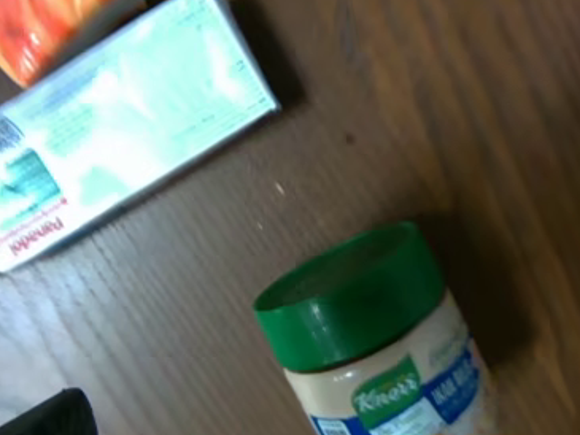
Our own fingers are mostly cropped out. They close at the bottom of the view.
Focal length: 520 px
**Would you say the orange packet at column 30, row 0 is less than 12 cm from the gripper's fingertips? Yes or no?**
No.

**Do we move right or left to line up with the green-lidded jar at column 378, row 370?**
Right.

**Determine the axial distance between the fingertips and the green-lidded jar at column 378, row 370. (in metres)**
0.052 m.

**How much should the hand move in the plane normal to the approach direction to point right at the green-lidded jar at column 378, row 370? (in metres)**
0.011 m to the right; 0.030 m down.

